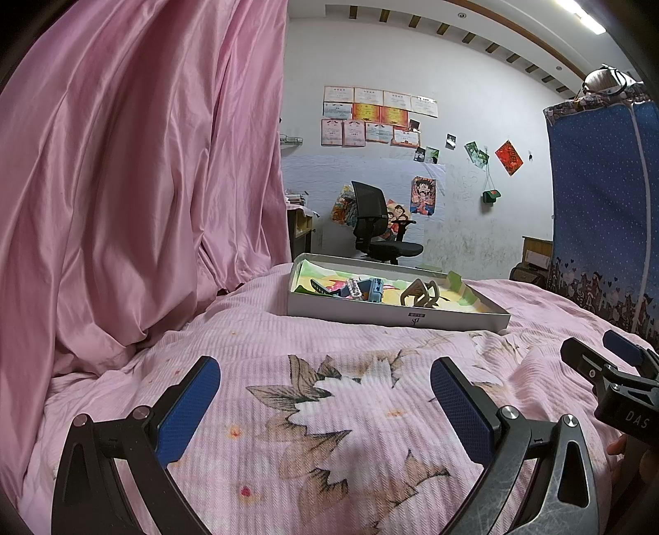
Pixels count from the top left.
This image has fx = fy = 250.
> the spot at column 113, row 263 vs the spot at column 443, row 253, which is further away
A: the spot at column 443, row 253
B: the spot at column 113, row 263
A
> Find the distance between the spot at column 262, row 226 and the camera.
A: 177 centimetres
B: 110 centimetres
B
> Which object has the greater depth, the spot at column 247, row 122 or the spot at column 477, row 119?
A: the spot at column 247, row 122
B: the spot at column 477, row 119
B
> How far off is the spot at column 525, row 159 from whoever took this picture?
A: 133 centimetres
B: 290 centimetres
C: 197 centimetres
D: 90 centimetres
C
